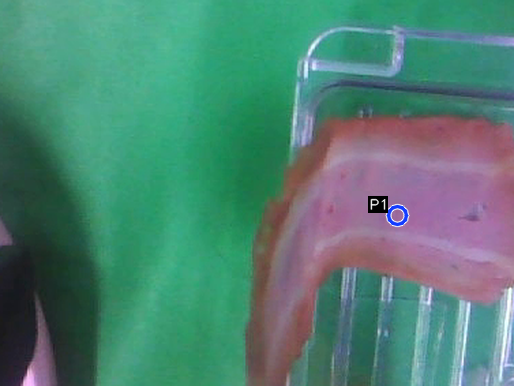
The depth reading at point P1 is 189 mm.
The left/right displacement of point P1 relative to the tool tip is 32 mm right.
